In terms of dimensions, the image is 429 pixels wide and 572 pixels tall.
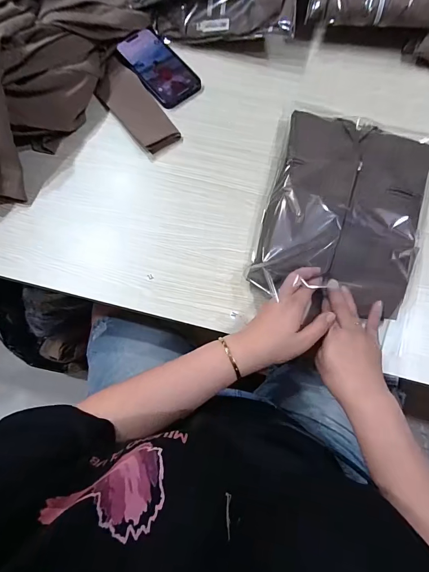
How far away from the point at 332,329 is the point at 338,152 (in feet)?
0.904

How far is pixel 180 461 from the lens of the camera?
353 mm

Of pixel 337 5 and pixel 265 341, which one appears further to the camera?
pixel 337 5

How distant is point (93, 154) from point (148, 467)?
508 mm

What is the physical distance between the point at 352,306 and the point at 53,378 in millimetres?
1133

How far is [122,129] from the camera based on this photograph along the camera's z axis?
0.582 meters

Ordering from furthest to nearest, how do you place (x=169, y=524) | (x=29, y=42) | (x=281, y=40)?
(x=281, y=40) > (x=29, y=42) > (x=169, y=524)

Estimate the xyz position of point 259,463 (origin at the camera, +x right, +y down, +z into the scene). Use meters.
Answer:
(0.048, 0.190, 0.357)

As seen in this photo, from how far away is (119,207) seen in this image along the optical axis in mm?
560

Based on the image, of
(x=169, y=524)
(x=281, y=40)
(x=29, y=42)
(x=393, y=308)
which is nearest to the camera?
(x=169, y=524)

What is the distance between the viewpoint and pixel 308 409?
0.519 meters

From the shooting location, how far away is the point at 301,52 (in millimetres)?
624

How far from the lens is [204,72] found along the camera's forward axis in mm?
608

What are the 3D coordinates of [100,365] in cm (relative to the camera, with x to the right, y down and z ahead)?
(-18.6, 13.1, 56.0)

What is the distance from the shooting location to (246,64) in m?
0.615

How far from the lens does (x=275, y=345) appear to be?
413 mm

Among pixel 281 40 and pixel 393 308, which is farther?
pixel 281 40

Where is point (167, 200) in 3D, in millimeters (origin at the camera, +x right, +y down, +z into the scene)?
(-76, -140, 567)

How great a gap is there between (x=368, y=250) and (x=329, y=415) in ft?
0.825

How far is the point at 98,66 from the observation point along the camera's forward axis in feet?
1.958

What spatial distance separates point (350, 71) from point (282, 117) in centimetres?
16.3

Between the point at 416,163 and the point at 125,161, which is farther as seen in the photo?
the point at 125,161

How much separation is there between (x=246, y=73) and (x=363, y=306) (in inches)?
17.93
